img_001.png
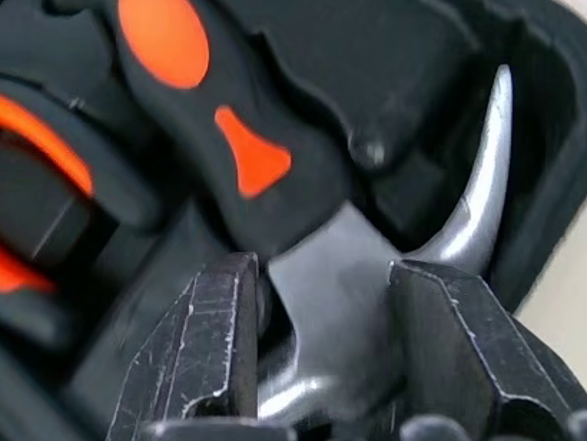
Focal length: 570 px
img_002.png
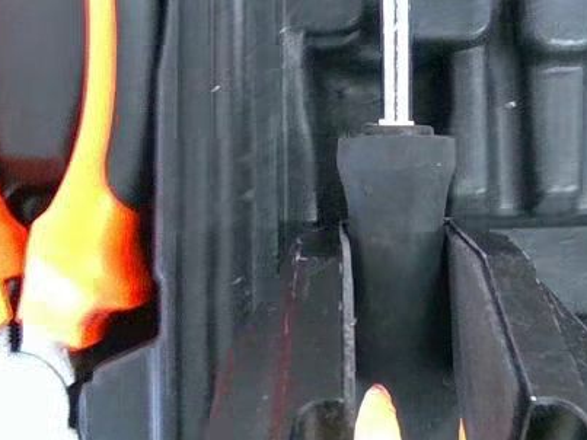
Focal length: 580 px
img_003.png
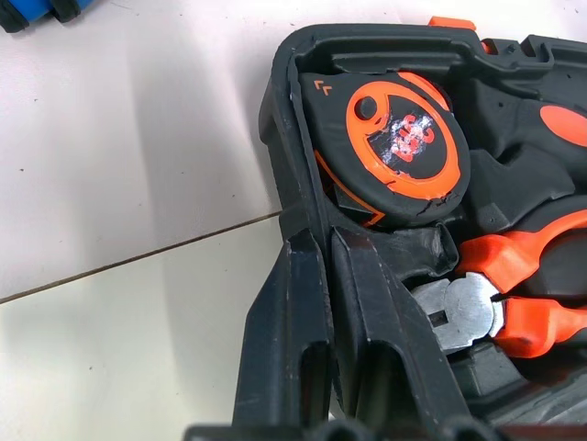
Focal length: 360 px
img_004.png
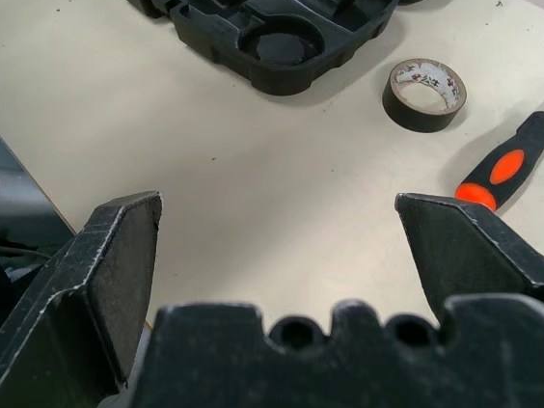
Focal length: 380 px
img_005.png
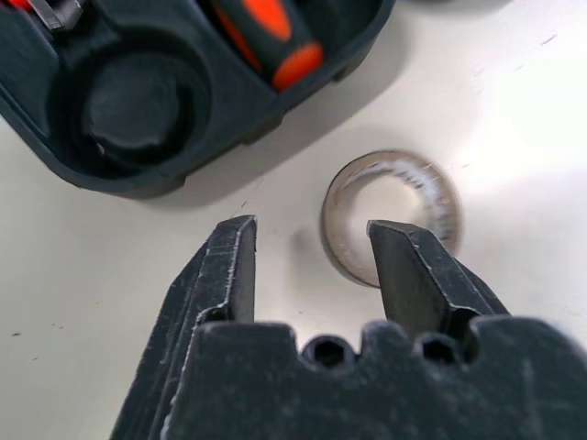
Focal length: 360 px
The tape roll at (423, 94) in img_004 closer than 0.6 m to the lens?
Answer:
yes
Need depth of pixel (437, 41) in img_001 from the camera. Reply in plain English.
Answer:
The depth of pixel (437, 41) in img_001 is 0.126 m.
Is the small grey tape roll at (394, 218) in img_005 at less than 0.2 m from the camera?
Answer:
yes
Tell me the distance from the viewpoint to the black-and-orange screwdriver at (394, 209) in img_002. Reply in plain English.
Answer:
The black-and-orange screwdriver at (394, 209) in img_002 sits 0.085 m from the camera.
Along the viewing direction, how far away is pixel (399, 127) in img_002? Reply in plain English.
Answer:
Looking through the camera, pixel (399, 127) in img_002 is about 0.086 m away.
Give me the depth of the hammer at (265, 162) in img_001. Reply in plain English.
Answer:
Looking through the camera, the hammer at (265, 162) in img_001 is about 0.122 m away.
